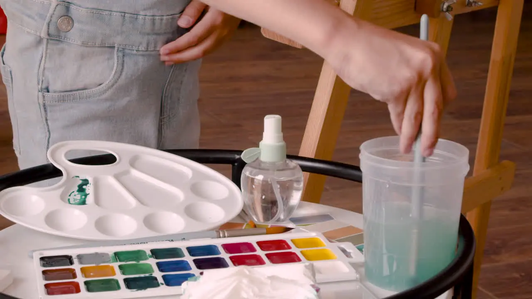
Prompt: Let me know whether the clear spray bottle with water at (x=270, y=177) exceeds 30 millimetres in width. (Y/N)
Response: Y

Prompt: Would the transparent plastic cup at (x=398, y=216) make it through a 40 millimetres-wide passage? (Y/N)
Response: N

Prompt: What's the real length of the transparent plastic cup at (x=398, y=216), longest dimension? [millimeters]
Response: 124 millimetres

Prompt: How long is it, the paintbrush at (x=418, y=180)? [millimeters]
Response: 208 millimetres

Prompt: Determine the distance from the clear spray bottle with water at (x=270, y=177) to the transparent plastic cup at (x=398, y=216). [millimeters]
Response: 191 millimetres

Prompt: Which is closer to the camera if you compare the transparent plastic cup at (x=398, y=216) and the clear spray bottle with water at (x=270, y=177)?
Response: the transparent plastic cup

Prompt: What's your best estimate of how long the watercolor paint set at (x=182, y=263) is? [millimeters]
Response: 261 millimetres

Prompt: Can u tell how long the clear spray bottle with water at (x=270, y=177) is
[millimeters]
Response: 102 millimetres

